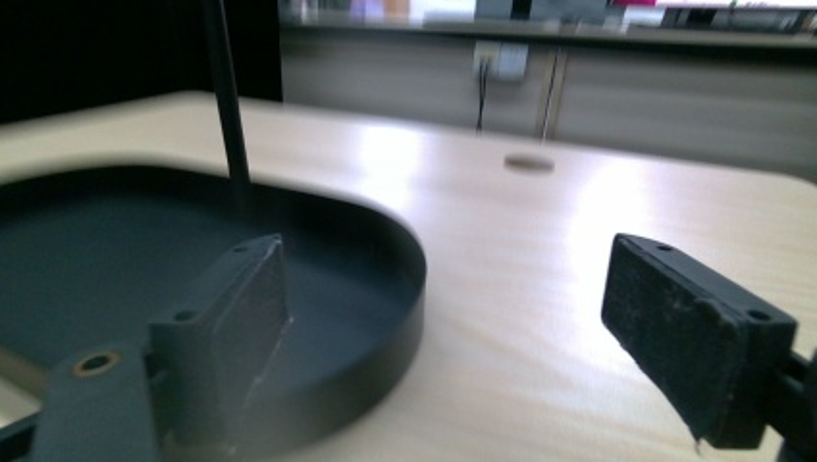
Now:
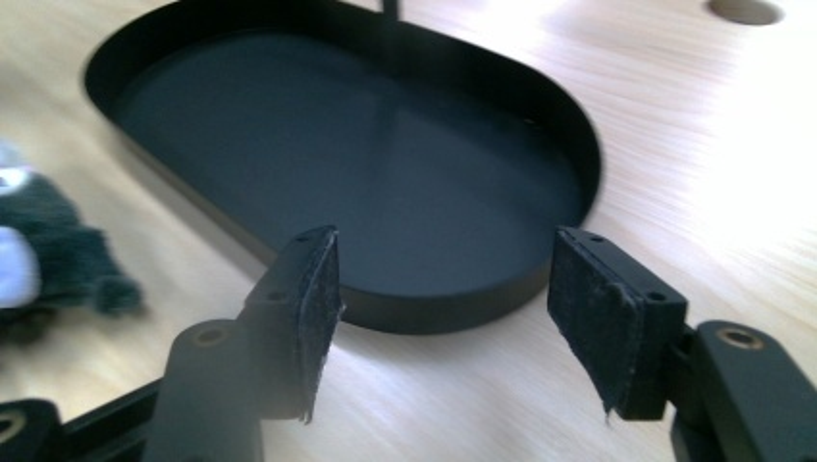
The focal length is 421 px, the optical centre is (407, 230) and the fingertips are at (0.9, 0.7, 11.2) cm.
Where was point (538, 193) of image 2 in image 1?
[380, 302]
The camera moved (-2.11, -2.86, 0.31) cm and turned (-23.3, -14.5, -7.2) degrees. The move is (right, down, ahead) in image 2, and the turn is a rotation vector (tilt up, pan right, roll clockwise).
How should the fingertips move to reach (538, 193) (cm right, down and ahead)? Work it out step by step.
In image 1: (380, 302)
Lens distortion: small
Corrected for the turn = (380, 302) rotated by (23.3, 14.5, 7.2) degrees = (491, 130)
Parallax in y = 130 − 193 = -63 px
Pixels from centre = 130 − 230 = -100 px
Depth = (focal length × move down − pixels from centre × move ahead) ÷ parallax = (421 × (-2.86) − (-100) × 0.31) ÷ (-63) = (-1204.06 − (-31)) ÷ (-63) = -1173.06 ÷ (-63) = 18.6 cm
Right of the camera = (x − centre x) × depth ÷ focal length = (538 − 407) × 18.6 ÷ 421 = 5.8 cm
Down from the camera = (y − centre y) × depth ÷ focal length = (193 − 230) × 18.6 ÷ 421 = -1.6 cm
From the fingertips = (right, down, depth) − fingertips = (5.8, -1.6, 18.6) − (0.9, 0.7, 11.2) = (4.9, -2.3, 7.4) cm
If I closed now, would that point be between the fingertips? no
